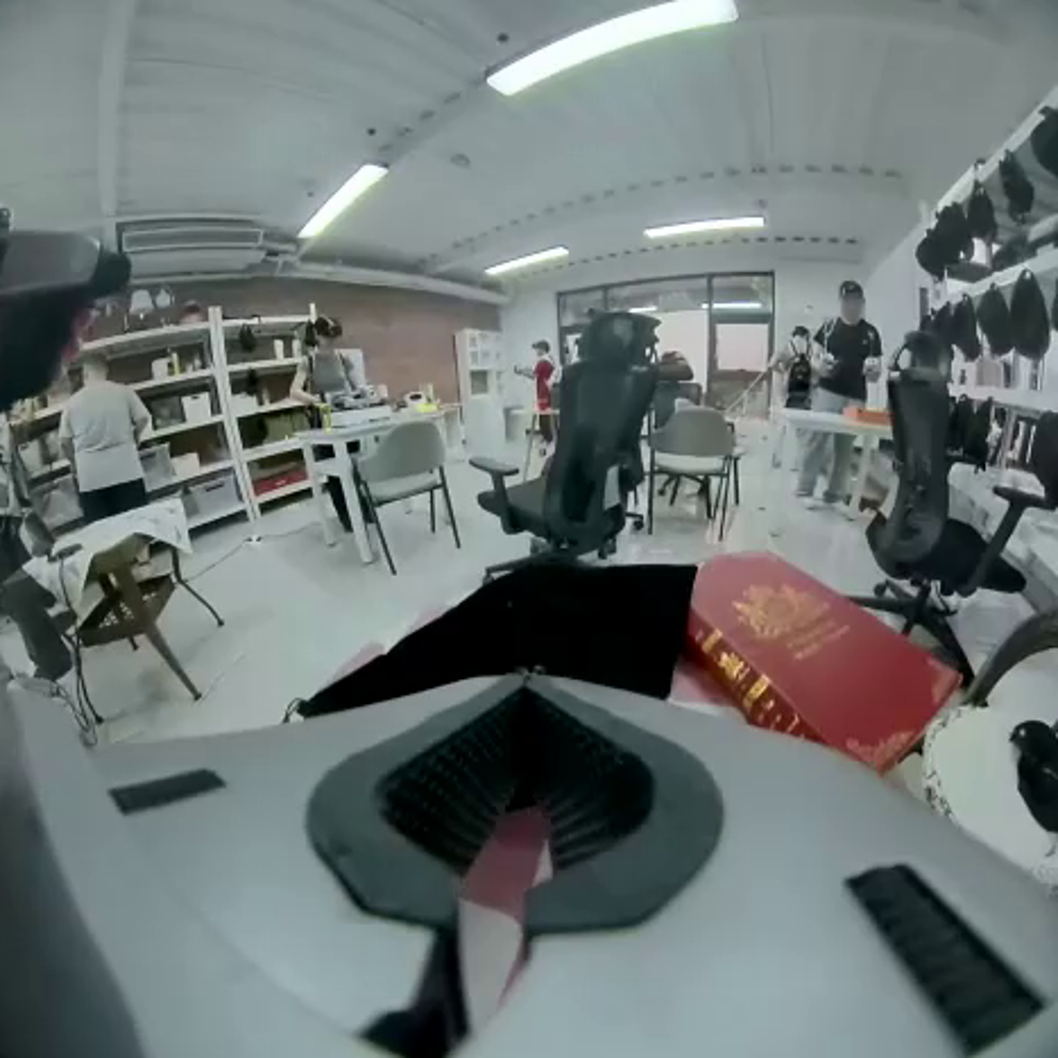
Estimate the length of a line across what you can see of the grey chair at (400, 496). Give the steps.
True size: about 49.3 cm
Edge pixels: (363, 506), (447, 485)
Size in the image = sqrt((447 - 363)^2 + (506 - 485)^2) = 87 px
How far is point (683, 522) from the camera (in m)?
2.23
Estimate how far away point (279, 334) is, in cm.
298.8
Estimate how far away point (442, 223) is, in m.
3.14
